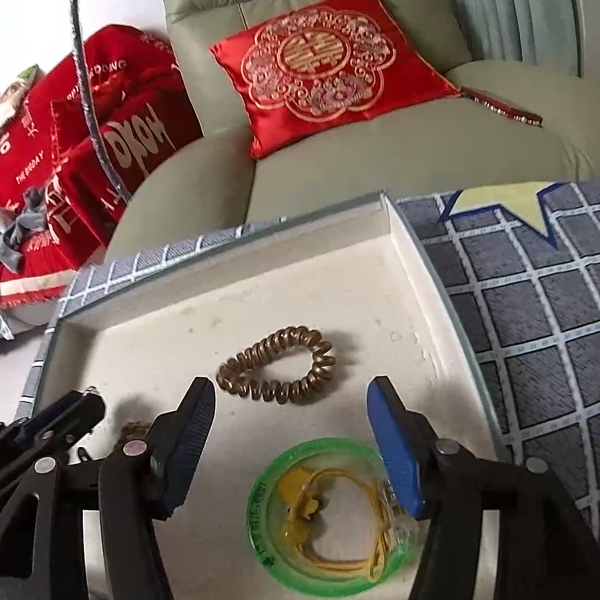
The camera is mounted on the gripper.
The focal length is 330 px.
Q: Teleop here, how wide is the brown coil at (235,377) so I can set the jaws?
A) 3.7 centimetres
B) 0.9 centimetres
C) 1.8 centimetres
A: A)
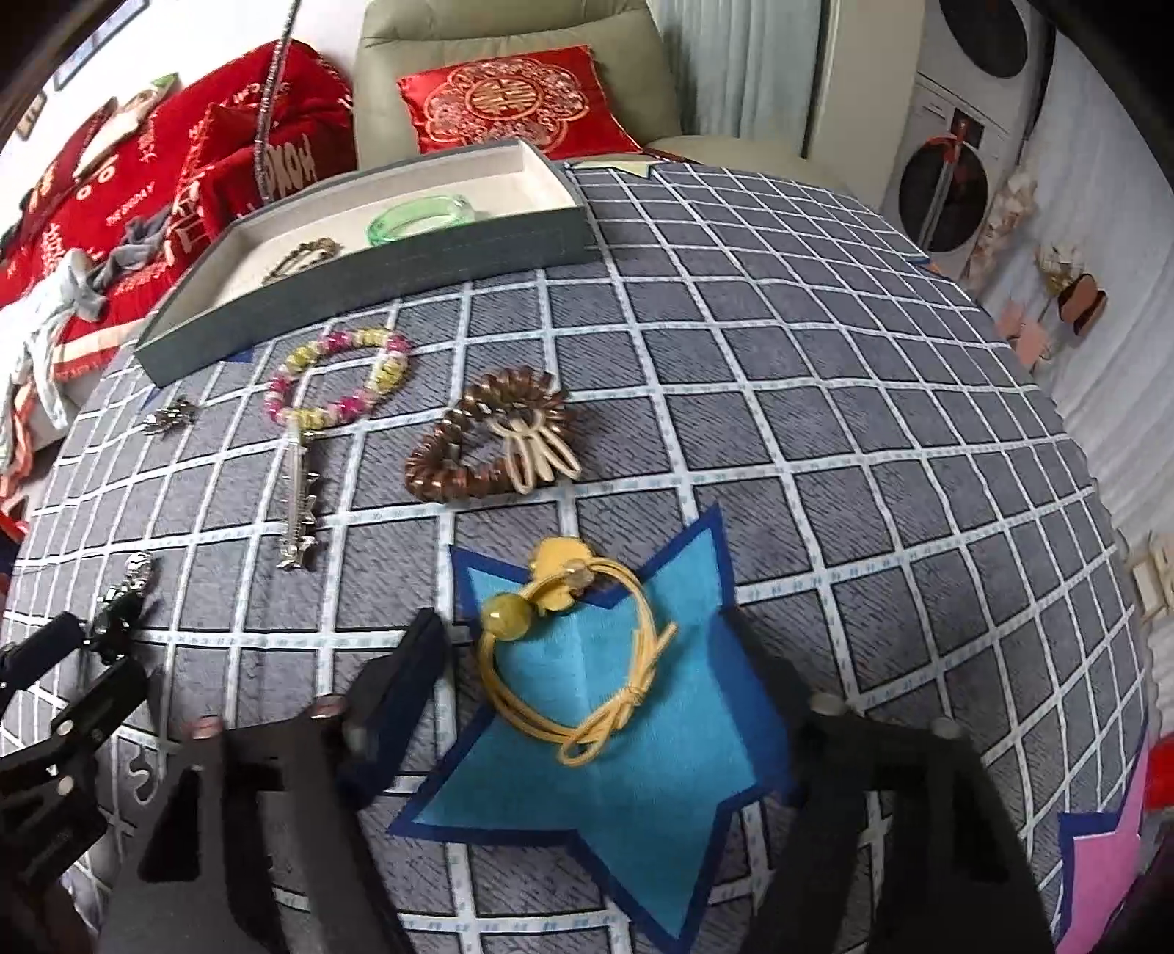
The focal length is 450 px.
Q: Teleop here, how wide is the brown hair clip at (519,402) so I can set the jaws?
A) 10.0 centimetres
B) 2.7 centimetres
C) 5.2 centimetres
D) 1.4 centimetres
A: C)
